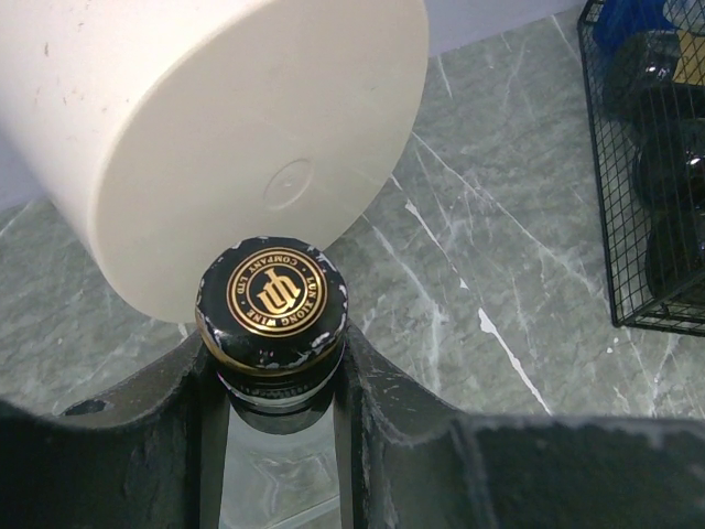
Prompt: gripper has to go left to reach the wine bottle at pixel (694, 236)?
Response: No.

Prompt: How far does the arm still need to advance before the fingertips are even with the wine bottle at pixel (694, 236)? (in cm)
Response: 14.5 centimetres more.

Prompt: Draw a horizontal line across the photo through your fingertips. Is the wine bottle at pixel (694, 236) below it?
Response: No.

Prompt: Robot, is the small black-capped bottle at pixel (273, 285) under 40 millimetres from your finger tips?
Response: No.

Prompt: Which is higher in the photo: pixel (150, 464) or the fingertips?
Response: The fingertips are higher in the photo.

